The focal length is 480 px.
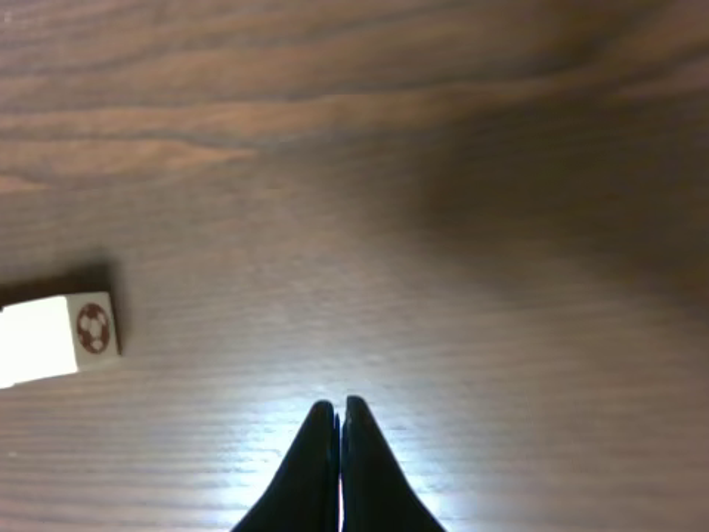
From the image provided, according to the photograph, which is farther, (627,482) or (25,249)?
(25,249)

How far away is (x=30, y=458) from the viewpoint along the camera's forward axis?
21.5cm

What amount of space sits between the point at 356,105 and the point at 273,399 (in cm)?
12.8

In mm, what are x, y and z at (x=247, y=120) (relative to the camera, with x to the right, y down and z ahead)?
(-46, -63, 204)

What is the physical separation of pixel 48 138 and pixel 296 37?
125 mm

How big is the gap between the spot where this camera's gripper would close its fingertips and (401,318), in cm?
10.4

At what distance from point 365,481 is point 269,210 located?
0.153 m

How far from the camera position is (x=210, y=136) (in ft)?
0.676

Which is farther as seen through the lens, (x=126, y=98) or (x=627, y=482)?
(x=126, y=98)

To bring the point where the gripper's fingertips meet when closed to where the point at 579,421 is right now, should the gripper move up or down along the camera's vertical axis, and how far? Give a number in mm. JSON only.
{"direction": "down", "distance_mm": 25}

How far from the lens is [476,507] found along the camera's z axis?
0.191m

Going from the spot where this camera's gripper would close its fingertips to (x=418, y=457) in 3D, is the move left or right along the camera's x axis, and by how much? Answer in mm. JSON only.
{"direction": "right", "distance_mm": 30}

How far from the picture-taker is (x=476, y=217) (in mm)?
192

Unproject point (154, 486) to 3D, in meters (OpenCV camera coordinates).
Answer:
(-0.089, 0.098, 0.207)

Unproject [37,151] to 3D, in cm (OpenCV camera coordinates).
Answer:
(-14.9, -5.4, 21.6)

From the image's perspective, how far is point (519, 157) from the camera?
0.191m

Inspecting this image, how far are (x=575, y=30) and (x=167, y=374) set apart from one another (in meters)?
0.219

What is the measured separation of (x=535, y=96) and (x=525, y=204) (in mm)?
43

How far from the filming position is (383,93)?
0.197 metres

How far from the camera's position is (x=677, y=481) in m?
0.182

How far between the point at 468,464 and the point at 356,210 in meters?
0.111

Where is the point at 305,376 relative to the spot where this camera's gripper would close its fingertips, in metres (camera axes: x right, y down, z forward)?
(-0.016, 0.011, 0.105)

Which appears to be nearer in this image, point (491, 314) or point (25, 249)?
point (491, 314)

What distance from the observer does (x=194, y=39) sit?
0.207 meters

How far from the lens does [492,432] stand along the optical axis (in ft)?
0.625
